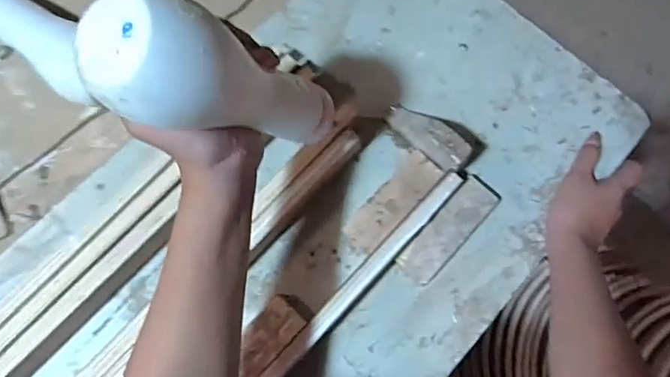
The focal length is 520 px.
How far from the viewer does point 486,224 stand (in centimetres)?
46.0

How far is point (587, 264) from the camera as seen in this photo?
377mm

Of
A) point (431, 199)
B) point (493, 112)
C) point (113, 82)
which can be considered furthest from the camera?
point (493, 112)

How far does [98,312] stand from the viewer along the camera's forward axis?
0.471m

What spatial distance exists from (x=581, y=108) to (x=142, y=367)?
16.52 inches

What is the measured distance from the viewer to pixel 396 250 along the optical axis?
42.4cm

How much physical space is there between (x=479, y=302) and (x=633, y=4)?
1290mm

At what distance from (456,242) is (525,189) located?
85 millimetres

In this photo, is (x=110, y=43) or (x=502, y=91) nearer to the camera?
(x=110, y=43)

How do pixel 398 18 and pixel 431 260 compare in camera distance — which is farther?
pixel 398 18

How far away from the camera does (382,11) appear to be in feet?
1.679

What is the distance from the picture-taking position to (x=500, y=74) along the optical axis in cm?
48.8

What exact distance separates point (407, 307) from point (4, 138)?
41.3 centimetres

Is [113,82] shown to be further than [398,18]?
No

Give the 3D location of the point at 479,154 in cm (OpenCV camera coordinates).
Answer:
(13.5, -3.2, 47.2)

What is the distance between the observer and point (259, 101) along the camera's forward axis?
28.6 centimetres

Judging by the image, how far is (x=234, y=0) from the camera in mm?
537

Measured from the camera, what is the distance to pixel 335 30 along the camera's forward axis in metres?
0.515

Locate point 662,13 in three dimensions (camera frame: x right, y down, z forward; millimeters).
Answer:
(899, -478, 1304)

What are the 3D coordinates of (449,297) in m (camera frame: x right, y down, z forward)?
(0.100, 0.094, 0.446)

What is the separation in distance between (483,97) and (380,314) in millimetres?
222

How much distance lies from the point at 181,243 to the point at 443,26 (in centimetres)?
33.0

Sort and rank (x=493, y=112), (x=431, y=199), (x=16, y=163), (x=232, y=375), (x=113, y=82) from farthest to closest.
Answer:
1. (x=16, y=163)
2. (x=493, y=112)
3. (x=431, y=199)
4. (x=232, y=375)
5. (x=113, y=82)
